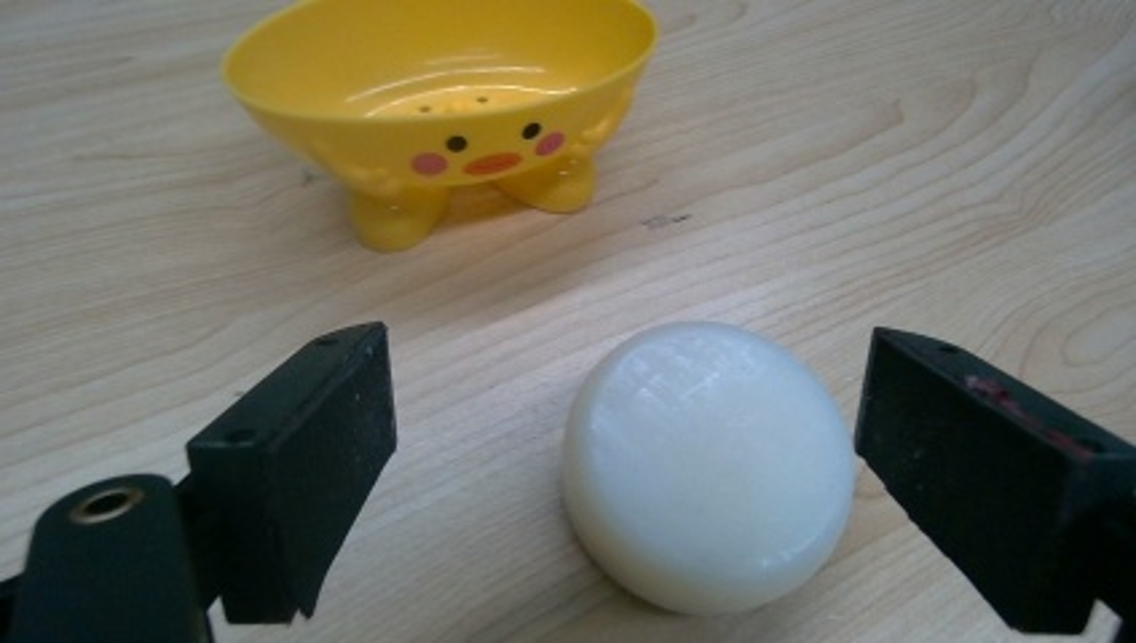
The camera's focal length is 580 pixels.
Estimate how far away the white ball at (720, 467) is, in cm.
13.0
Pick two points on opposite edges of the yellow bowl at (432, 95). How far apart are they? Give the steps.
True size ≈ 10.1 cm
Edge pixels: (261, 124), (617, 124)
Apparent size = 617 - 261 = 356 px
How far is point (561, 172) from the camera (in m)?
0.20
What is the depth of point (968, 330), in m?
0.20
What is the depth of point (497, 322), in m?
0.18
